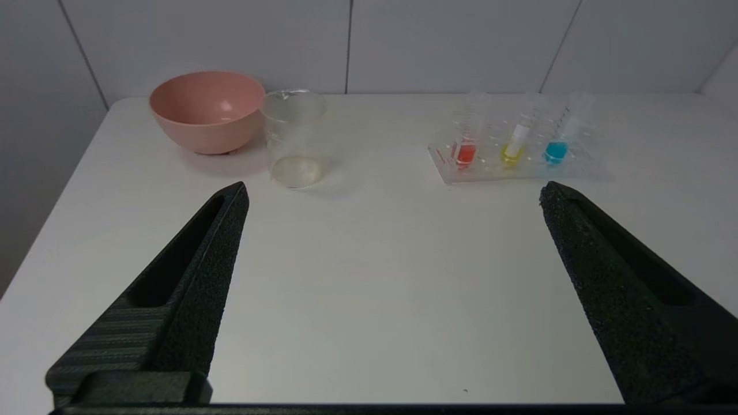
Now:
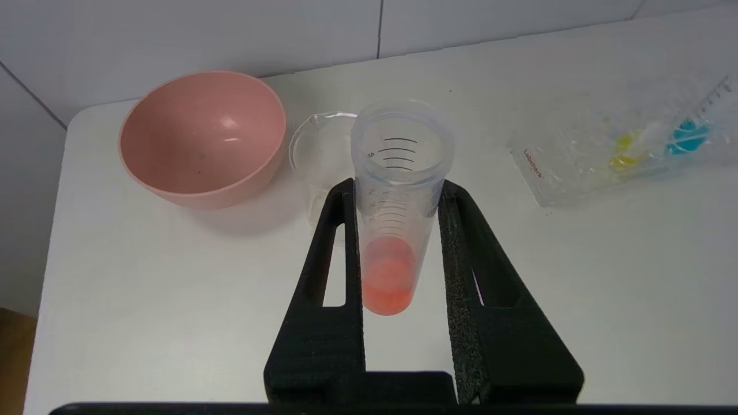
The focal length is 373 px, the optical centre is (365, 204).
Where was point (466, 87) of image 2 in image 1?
[405, 113]
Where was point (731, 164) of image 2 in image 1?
[594, 176]
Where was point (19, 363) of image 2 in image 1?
out of view
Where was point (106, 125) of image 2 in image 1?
[138, 106]
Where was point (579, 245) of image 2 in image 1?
[470, 209]
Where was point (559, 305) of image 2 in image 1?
[447, 241]
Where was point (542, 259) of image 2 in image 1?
[439, 214]
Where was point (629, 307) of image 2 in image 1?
[500, 248]
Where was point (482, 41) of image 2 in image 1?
[423, 90]
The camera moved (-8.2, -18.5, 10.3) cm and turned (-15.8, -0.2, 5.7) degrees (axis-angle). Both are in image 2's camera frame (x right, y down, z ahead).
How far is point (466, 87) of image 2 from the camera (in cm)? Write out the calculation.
Match in image 1: (405, 113)
Lens distortion: small
Without the rotation = (405, 113) rotated by (15.8, 0.2, -5.7) degrees = (395, -11)
Parallax in y = -11 - 87 = -98 px
Pixels from centre = -11 - 204 = -215 px
Depth = (focal length × move down - pixels from centre × move ahead) / parallax = (373 × (-18.5) - (-215) × 10.3) / (-98) = (-6900.5 - (-2214.5)) / (-98) = -4686 / (-98) = 47.8 cm
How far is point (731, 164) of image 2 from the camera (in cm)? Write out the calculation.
Match in image 1: (594, 176)
Lens distortion: small
Without the rotation = (594, 176) rotated by (15.8, 0.2, -5.7) degrees = (603, 42)
Parallax in x = 603 - 731 = -128 px
Pixels from centre = 603 - 365 = 238 px
Depth = (focal length × move right - pixels from centre × move ahead) / parallax = (373 × (-8.2) - 238 × 10.3) / (-128) = (-3058.6 - 2451.4) / (-128) = -5510 / (-128) = 43.0 cm
